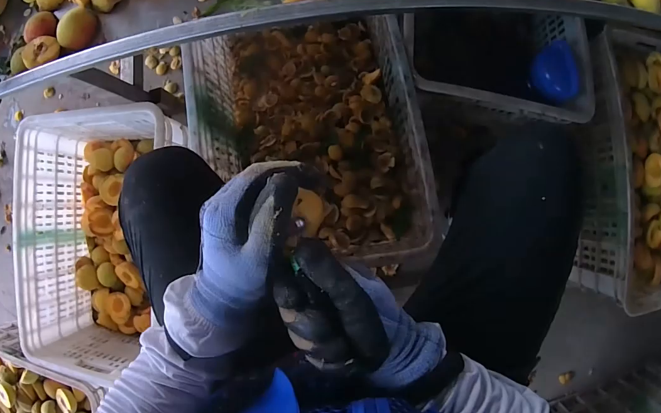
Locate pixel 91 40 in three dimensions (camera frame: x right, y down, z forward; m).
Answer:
(-0.340, -0.249, 0.449)

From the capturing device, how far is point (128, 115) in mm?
609

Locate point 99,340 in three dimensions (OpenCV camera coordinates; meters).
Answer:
(-0.532, 0.329, 0.758)

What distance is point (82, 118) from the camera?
0.599m

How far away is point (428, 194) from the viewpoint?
21.79 inches

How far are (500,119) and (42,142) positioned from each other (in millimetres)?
950

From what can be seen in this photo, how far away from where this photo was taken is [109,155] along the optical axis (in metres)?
0.778

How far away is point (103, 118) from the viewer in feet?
2.017

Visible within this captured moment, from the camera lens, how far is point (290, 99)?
30.89 inches

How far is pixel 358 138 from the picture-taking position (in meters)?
0.707

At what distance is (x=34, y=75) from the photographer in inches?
15.62

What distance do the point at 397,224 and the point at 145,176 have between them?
477 millimetres

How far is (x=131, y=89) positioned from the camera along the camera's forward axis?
0.721 metres

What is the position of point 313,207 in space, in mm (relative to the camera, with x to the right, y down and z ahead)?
(-13, 1, 299)

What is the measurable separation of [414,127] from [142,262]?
41.6cm

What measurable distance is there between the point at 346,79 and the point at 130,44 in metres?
0.483

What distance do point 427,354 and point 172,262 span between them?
0.914 feet
